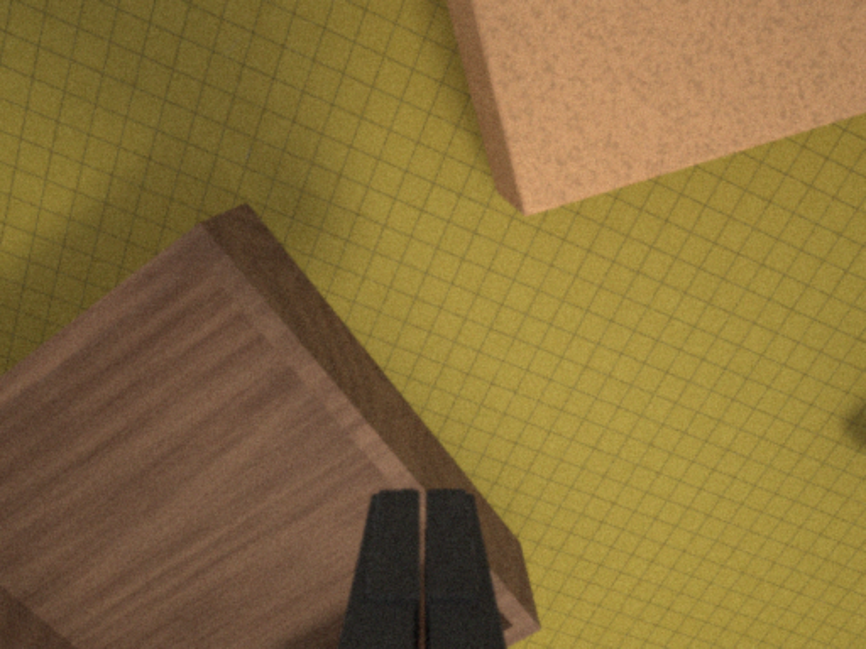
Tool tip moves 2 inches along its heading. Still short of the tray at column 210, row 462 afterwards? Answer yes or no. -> Yes
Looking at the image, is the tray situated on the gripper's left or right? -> Left
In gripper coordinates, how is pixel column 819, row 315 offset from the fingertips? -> 6.2 inches to the right, 0.5 inches up, 4.4 inches forward
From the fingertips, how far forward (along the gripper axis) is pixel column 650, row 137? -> 2.0 inches
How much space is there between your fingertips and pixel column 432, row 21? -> 6.4 inches
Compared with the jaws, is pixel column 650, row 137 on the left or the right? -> Right
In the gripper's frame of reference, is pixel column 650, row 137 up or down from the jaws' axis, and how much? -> 3.2 inches up
